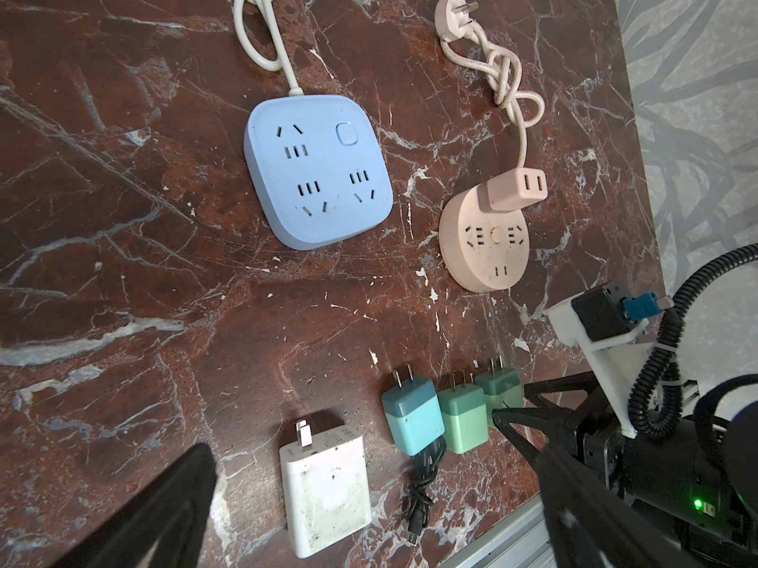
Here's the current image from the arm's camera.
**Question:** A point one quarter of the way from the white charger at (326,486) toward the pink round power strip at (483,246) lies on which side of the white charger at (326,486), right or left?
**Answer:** right

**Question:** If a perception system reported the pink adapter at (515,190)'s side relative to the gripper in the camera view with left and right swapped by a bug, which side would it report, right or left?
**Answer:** left

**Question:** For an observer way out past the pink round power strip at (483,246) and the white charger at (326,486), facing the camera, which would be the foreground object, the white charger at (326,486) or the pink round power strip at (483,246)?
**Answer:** the pink round power strip

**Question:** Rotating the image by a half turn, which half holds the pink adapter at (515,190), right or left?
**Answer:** left

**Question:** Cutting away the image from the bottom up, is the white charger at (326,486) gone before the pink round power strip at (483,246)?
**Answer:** yes

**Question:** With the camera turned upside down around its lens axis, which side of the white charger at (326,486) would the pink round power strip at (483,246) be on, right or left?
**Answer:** left

